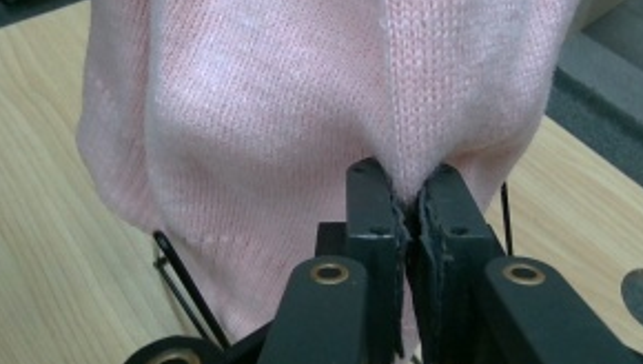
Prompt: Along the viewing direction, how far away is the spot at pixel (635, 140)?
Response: 116.4 cm

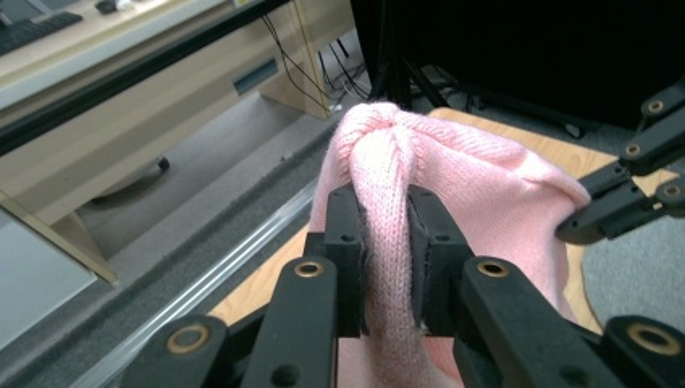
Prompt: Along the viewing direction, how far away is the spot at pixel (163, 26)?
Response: 105.9 cm

